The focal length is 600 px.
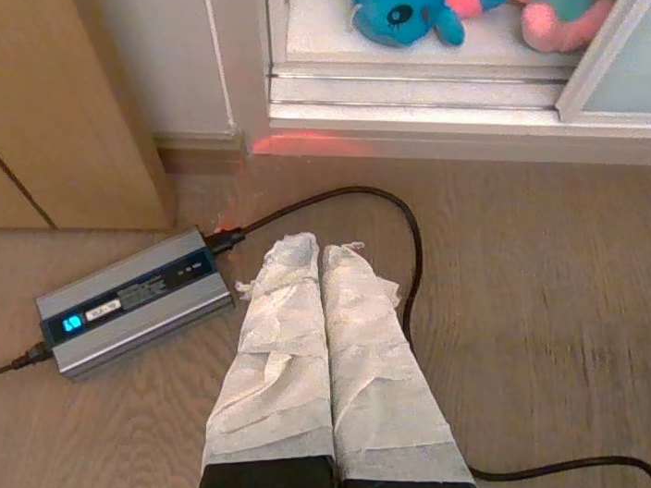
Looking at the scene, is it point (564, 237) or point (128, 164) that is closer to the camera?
point (128, 164)

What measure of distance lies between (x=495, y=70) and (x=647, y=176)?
0.846ft

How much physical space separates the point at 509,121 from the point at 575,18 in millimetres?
140

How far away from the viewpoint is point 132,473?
26.95 inches

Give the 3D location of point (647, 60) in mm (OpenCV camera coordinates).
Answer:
(363, -208, 750)

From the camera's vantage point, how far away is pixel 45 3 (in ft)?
1.49

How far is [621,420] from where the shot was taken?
0.74 metres

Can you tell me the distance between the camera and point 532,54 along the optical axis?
2.851ft

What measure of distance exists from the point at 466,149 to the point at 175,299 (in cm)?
45.1

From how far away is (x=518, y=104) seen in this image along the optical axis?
2.768 feet

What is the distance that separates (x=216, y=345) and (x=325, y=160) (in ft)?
1.02

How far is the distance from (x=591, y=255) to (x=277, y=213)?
0.42 metres

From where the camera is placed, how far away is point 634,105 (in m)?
0.82

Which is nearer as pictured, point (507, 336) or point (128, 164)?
point (128, 164)

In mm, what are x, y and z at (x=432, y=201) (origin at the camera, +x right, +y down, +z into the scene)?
(143, -57, 860)

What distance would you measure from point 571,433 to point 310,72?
57.0cm

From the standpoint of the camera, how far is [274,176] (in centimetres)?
86.7

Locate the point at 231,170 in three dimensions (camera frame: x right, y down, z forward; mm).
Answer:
(-137, -105, 864)

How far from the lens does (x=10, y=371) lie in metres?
0.73

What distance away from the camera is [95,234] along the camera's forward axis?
0.81 metres

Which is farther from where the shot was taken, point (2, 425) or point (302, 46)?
point (302, 46)
